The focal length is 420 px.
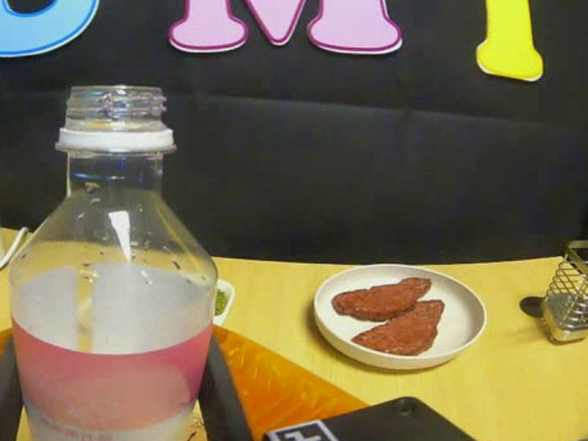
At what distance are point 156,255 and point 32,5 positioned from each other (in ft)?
2.124

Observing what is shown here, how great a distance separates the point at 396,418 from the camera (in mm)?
91

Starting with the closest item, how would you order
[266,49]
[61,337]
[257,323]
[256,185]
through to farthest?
[61,337] → [257,323] → [266,49] → [256,185]

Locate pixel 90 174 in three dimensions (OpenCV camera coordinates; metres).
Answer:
(-0.048, -0.012, 0.092)

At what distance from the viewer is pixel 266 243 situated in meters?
0.661

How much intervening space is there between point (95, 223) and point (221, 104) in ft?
1.697

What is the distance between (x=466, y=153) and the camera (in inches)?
25.14

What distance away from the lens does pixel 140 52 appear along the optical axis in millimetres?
531

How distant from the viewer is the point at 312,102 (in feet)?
1.918

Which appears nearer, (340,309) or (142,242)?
(142,242)

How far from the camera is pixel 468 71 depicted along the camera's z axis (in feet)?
1.941

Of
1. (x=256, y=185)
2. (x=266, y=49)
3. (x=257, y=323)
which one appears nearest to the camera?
(x=257, y=323)

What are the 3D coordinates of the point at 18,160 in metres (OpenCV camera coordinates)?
(-0.443, -0.107, 0.573)

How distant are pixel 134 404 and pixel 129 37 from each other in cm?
58.5

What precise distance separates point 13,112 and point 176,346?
0.646m

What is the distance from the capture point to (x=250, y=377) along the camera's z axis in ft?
0.388

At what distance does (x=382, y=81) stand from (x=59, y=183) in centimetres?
53.6

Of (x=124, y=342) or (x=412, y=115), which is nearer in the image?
(x=124, y=342)

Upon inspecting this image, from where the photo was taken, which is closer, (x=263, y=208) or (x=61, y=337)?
(x=61, y=337)

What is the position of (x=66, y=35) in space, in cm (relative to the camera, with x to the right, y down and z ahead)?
(-32.4, -32.1, 50.5)

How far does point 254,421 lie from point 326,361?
0.319 metres

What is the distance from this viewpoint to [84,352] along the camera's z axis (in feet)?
0.295

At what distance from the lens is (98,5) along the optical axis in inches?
19.50
